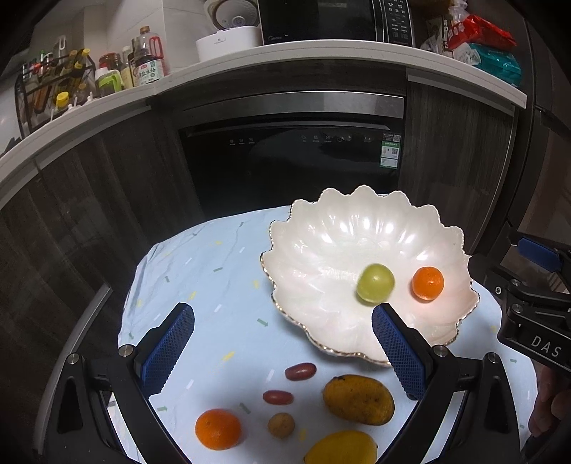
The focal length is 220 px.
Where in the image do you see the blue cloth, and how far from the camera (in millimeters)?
(200, 271), 332 millimeters

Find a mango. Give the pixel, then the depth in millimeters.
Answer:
(358, 398), 152 millimeters

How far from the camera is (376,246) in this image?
0.327 metres

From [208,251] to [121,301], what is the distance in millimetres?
335

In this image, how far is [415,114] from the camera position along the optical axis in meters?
0.348

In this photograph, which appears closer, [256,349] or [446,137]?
[256,349]

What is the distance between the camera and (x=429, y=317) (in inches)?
8.56

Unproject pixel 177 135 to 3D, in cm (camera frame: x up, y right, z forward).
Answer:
(31.0, -30.7, 53.1)

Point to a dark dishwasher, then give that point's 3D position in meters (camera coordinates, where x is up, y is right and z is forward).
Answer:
[293, 157], at (0.208, 0.025, 0.508)

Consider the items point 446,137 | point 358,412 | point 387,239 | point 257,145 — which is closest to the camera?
point 358,412

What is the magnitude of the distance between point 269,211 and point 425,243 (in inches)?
11.72

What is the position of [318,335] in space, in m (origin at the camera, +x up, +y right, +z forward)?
(-0.092, 0.035, 0.201)

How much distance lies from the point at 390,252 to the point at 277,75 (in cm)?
42.4

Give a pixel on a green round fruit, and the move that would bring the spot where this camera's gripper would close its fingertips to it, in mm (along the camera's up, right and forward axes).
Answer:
[375, 283], offset (-12, 105, 99)

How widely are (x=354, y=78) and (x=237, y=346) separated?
51.3 cm

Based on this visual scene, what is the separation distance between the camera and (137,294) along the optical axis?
295mm

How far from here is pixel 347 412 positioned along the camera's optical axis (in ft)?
0.482

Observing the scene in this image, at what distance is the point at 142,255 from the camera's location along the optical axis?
0.521 m

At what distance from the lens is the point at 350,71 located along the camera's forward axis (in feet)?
1.090

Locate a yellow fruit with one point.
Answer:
(340, 448)

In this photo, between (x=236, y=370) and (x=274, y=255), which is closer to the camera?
(x=236, y=370)

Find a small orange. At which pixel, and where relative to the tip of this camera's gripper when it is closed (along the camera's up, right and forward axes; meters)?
(427, 283), offset (-0.016, 0.179, 0.095)

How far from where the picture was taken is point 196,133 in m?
0.519
